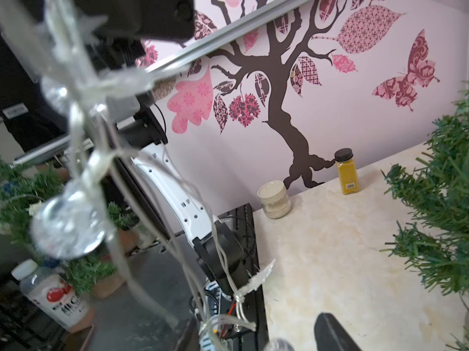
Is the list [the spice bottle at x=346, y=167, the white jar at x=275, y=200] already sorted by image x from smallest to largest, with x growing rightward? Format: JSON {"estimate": "no"}
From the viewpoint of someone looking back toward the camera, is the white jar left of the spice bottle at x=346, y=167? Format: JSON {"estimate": "no"}
